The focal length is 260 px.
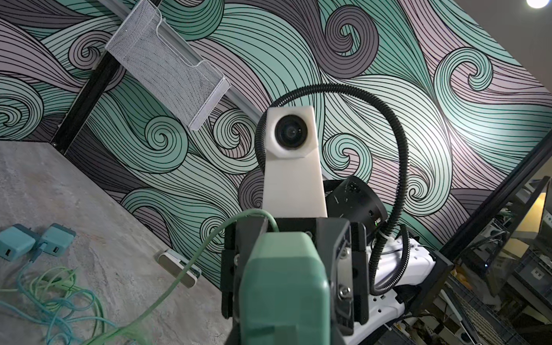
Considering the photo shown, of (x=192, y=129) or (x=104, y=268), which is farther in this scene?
(x=192, y=129)

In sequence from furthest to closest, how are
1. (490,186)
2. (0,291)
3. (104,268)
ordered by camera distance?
(490,186)
(104,268)
(0,291)

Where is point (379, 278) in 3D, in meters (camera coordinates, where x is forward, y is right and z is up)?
(0.348, 0.143, -0.138)

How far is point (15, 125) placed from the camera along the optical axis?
0.643 m

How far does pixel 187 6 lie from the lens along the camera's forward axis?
72.4 centimetres

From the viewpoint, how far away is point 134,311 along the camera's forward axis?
470 mm

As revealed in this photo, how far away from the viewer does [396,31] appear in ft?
2.253

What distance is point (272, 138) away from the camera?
0.181m

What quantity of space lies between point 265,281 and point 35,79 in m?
0.802

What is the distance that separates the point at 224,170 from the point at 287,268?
0.693m

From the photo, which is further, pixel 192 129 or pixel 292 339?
pixel 192 129

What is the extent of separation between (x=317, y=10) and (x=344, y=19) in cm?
7.4

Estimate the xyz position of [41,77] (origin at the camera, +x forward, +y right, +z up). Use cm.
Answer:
(62.8, -54.5, 20.4)

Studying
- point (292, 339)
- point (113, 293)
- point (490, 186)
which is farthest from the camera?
point (490, 186)

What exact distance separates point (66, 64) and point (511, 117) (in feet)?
3.720

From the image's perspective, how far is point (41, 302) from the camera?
36.5 cm

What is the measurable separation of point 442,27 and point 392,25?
12.5 centimetres

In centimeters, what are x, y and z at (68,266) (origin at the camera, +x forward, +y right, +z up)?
(45.8, -36.7, -15.6)

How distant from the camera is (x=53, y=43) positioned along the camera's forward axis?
0.604 m

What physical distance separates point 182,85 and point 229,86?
0.111 meters

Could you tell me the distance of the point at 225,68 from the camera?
2.391 feet

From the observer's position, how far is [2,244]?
0.392m
